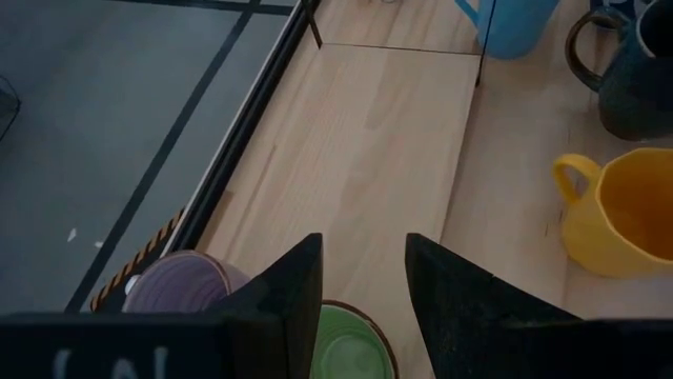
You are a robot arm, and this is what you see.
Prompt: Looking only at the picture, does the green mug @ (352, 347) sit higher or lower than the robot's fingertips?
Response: lower

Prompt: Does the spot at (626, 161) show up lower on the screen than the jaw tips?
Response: no

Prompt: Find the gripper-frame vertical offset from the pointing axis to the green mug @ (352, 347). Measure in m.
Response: down: 0.154 m

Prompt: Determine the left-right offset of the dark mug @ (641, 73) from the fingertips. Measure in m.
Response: right: 0.238 m

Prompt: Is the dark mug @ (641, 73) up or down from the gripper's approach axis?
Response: up

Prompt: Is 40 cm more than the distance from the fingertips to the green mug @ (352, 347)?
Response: yes

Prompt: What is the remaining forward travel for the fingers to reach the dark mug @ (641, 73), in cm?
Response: 19.8 cm

